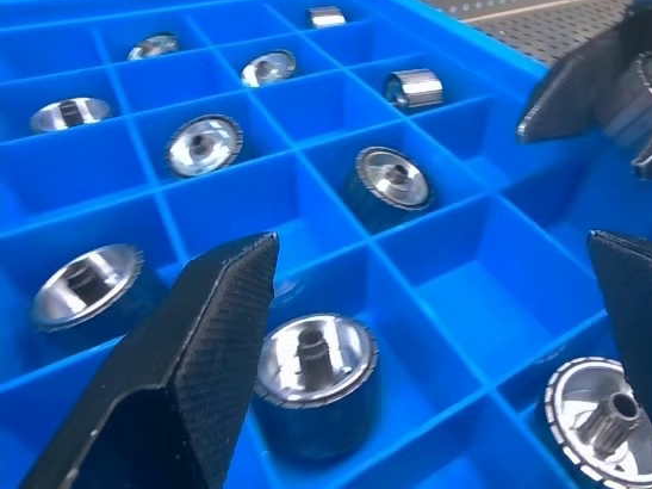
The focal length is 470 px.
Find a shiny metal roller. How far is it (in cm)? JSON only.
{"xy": [411, 90], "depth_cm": 24.0}
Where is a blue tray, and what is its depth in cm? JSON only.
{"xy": [474, 292], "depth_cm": 18.1}
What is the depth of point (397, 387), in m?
0.151
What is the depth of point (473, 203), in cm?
17.4
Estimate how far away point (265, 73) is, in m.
0.257
